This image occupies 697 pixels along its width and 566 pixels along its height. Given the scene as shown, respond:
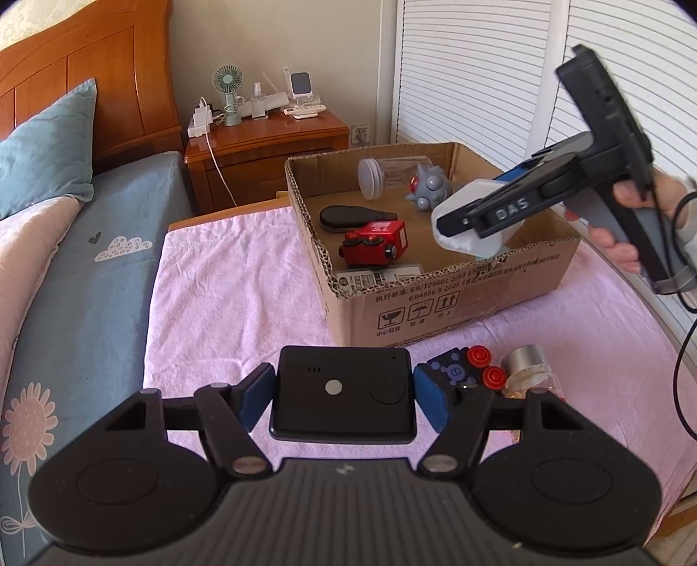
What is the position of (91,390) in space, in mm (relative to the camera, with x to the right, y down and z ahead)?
(-324, 125, 308)

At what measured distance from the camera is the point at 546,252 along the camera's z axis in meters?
0.244

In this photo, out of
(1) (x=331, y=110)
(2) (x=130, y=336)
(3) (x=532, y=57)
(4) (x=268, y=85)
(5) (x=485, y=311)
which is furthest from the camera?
(1) (x=331, y=110)

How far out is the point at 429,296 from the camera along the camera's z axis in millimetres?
229

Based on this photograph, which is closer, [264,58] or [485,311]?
[485,311]

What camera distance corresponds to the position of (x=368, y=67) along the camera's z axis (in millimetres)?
1082

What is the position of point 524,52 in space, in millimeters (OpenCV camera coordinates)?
(421, -561, 514)

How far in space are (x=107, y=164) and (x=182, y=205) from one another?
39.6 centimetres

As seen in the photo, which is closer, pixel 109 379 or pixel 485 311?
pixel 485 311

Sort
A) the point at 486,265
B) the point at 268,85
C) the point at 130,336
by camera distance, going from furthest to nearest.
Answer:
the point at 268,85
the point at 130,336
the point at 486,265

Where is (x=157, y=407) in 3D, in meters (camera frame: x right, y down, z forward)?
(-0.053, 0.033, 0.077)

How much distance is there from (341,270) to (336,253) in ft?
0.124

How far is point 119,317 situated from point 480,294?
1.546ft

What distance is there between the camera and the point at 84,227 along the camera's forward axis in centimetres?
56.2

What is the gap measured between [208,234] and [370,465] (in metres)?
0.384

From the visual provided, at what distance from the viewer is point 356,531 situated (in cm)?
4.3

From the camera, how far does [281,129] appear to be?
0.837 m

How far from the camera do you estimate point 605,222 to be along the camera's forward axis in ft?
0.547

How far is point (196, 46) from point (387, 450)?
1.256 m

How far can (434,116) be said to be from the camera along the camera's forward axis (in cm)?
97.9

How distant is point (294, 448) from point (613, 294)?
39.5 cm

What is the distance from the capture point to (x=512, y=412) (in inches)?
3.33

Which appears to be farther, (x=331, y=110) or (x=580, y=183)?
(x=331, y=110)
